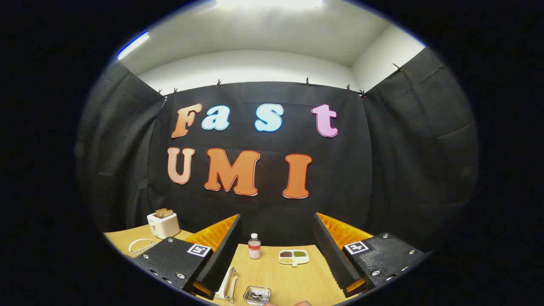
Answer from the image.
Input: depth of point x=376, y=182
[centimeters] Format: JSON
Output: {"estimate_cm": 74}
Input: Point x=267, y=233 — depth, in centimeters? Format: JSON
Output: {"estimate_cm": 73}
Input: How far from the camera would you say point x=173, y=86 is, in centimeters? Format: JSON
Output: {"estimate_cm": 109}
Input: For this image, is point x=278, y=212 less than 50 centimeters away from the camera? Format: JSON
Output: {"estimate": false}
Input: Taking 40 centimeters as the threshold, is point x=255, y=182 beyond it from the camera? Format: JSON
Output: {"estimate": true}
